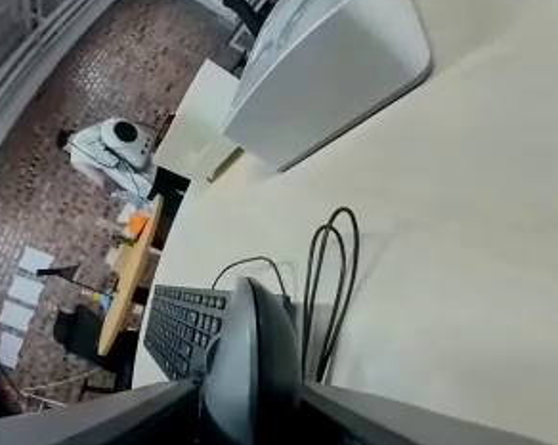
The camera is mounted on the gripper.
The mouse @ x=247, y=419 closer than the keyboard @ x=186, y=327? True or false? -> True
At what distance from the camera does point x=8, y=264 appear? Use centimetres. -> About 197.0 centimetres.
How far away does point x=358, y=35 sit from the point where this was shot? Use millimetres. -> Close to 176 millimetres.
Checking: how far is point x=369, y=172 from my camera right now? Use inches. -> Its depth is about 8.1 inches.
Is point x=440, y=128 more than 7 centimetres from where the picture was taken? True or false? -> True
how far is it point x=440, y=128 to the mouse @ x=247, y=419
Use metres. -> Around 0.183 metres, point to point.
